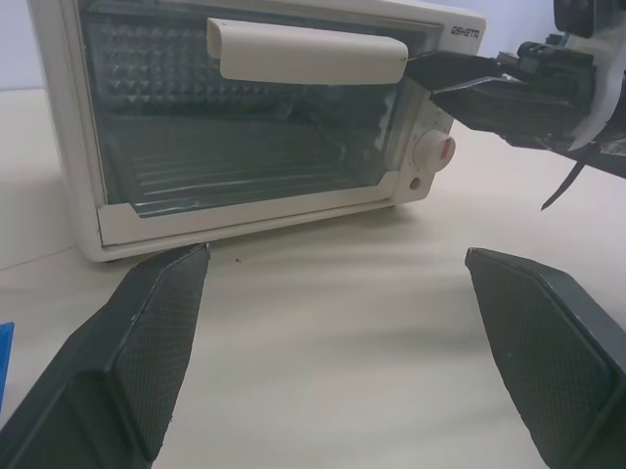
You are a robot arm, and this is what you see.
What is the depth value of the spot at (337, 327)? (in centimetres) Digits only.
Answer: 25.6
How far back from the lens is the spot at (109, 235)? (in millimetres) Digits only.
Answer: 238
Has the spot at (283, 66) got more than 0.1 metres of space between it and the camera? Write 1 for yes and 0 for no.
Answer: 1
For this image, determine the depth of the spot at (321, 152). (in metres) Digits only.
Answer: 0.395
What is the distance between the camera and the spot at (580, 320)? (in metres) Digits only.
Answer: 0.064
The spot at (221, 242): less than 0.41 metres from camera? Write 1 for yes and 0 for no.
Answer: 1
